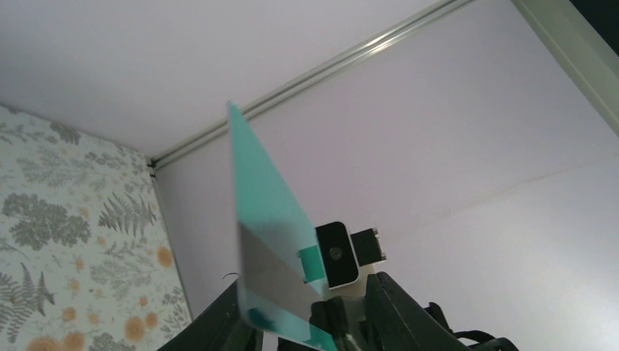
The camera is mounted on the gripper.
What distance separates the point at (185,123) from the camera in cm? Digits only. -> 75.4
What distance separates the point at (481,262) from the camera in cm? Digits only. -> 62.4
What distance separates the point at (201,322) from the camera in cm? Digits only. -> 6.3
